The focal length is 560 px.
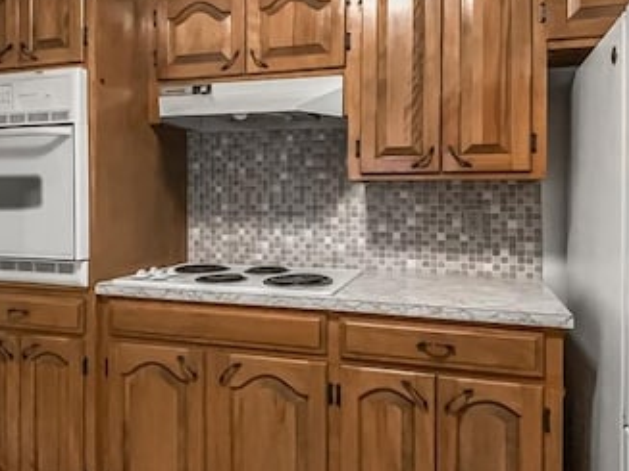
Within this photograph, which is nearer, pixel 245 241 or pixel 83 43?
pixel 83 43

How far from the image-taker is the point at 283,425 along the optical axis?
1.87 metres

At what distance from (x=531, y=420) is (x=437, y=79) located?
1.13m

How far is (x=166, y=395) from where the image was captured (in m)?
1.98

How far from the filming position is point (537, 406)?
1.64 metres

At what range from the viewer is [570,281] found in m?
2.08

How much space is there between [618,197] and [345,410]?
0.99 metres

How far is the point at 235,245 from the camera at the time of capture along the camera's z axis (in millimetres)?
2565

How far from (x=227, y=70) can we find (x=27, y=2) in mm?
805

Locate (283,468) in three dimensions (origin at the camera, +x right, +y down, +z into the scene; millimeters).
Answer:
(-107, 761, 1877)

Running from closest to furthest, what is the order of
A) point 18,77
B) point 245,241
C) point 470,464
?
point 470,464 → point 18,77 → point 245,241

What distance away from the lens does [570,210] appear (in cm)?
211

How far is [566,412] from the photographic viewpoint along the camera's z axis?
223 cm

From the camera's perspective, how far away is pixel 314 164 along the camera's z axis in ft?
8.03

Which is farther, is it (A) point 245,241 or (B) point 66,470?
(A) point 245,241

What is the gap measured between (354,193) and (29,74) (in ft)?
4.50

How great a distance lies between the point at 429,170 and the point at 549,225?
57 centimetres

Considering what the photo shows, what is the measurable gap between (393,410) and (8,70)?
1890 millimetres

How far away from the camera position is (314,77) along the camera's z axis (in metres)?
2.07

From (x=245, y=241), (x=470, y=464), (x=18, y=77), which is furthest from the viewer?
(x=245, y=241)

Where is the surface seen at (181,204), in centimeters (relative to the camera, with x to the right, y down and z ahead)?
(-63, -15, 258)

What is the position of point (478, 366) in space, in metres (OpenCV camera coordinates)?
(0.47, 0.38, 1.68)

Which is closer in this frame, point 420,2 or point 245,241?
point 420,2
